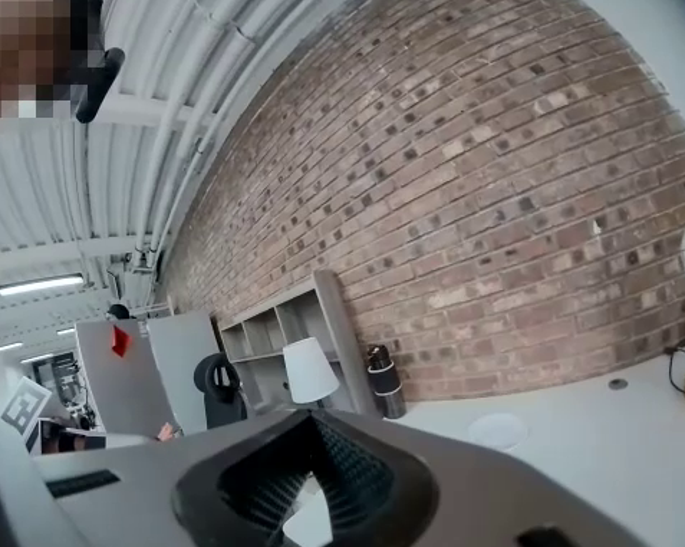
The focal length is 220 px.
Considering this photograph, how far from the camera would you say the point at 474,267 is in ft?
2.009

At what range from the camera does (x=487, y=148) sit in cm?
56.1

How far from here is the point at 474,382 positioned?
60.9 centimetres

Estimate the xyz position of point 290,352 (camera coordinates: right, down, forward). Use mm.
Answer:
(-157, 243, 628)

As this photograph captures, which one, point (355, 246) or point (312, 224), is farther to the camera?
point (312, 224)

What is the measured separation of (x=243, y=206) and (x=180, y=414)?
4.861 feet

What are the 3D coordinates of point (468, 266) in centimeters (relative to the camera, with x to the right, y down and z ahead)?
(37.7, -2.8, 62.2)

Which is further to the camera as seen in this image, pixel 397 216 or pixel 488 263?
pixel 397 216

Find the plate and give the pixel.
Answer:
(499, 429)

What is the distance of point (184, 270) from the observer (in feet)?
6.659

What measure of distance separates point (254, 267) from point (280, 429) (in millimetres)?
1253

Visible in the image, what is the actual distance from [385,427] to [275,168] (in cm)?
121.5

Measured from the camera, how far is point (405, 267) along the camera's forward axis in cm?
73.3

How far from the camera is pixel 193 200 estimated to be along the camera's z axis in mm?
1756

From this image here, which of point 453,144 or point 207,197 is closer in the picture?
point 453,144

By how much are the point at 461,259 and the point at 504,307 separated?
0.620 feet

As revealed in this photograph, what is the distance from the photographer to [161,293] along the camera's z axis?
2945mm

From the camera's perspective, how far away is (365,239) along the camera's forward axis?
81.1 centimetres
